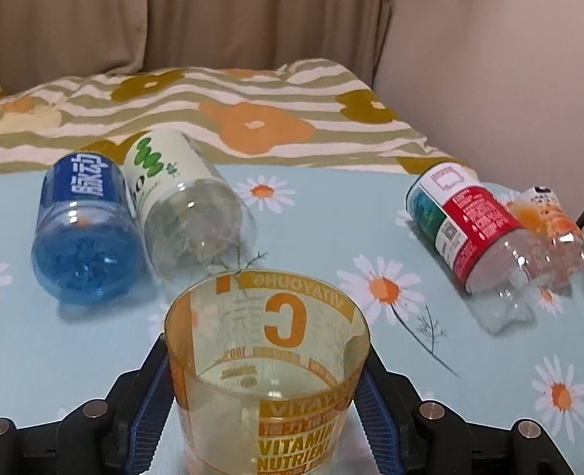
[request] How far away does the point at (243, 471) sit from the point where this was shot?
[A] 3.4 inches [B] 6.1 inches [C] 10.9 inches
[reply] [A]
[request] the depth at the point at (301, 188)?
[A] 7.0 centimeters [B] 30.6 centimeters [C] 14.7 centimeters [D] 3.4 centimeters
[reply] [B]
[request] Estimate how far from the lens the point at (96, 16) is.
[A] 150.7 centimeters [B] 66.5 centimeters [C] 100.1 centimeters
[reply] [C]
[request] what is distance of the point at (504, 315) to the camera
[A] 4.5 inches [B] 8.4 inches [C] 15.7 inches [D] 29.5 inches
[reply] [B]
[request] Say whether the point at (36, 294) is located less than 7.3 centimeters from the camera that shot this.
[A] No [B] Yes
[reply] [A]
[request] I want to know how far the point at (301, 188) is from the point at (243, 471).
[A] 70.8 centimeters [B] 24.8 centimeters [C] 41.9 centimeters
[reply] [B]
